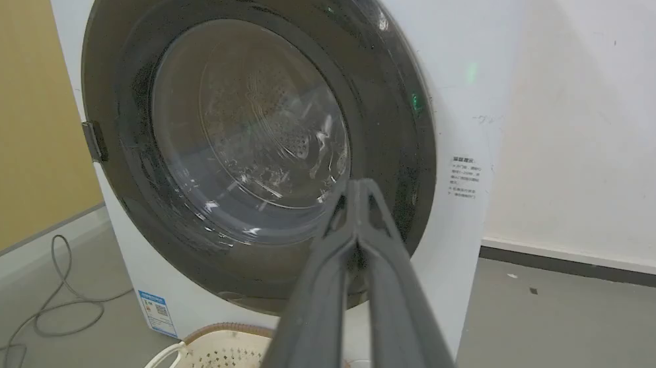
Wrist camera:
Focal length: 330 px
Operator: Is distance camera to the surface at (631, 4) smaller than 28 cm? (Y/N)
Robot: N
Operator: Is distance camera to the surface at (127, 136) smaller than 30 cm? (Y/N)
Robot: N
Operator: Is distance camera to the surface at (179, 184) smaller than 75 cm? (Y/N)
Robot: Y
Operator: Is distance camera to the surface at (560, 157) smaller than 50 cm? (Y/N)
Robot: N
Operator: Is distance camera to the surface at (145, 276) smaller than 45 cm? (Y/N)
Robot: N
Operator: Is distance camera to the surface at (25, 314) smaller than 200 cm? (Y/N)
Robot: Y
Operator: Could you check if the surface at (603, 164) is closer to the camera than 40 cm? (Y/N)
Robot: N
